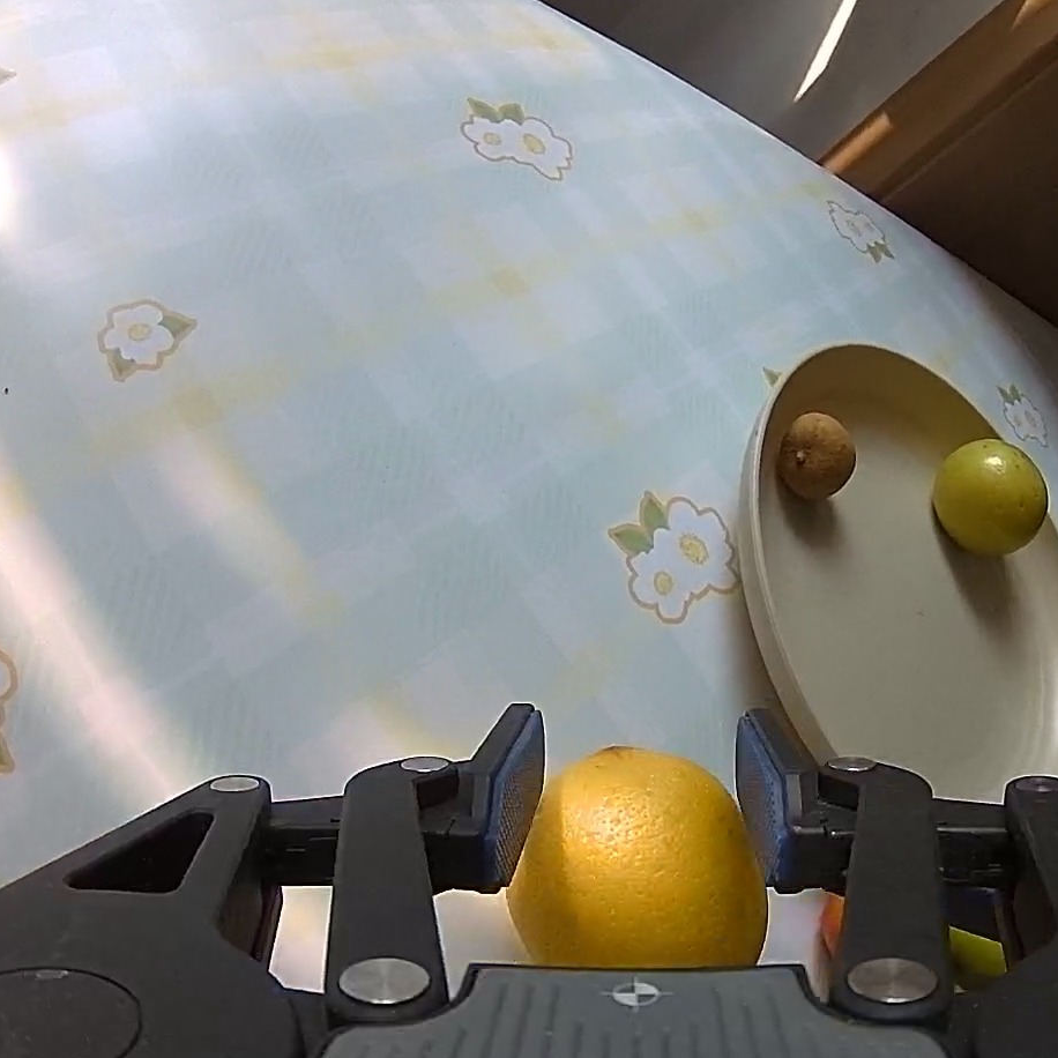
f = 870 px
Input: Which side of the small brown fruit at <817, 456>, left or right, should a spoon go if it must sit between the small brown fruit at <817, 456> and the lemon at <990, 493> in the picture?
Output: right
Input: If a tape measure were stretched from the small brown fruit at <817, 456> to the lemon, which way would it unroll in the image, right or left?
Output: right
Input: If this photo were placed immediately to the right of another photo, would the plate at <907, 649> be closer to the join than to this photo's outer edge?
Output: no
